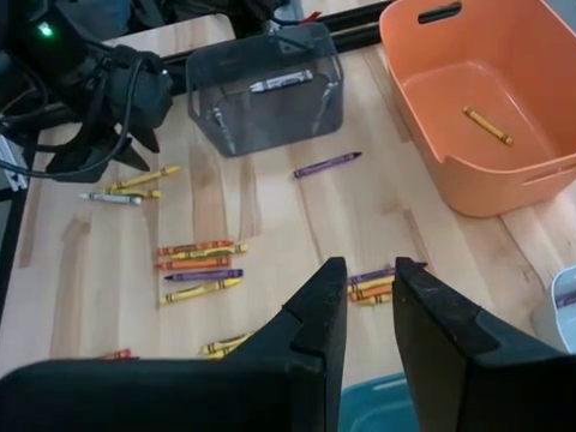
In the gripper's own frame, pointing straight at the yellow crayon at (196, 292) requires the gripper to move down.
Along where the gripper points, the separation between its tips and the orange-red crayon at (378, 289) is 26 cm.
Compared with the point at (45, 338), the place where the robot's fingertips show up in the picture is higher.
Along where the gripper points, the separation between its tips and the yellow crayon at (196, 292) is 28 cm.
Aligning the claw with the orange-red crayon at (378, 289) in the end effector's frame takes 3 cm right and 16 cm down.
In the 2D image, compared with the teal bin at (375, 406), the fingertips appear higher.
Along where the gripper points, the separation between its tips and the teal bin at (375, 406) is 17 cm.
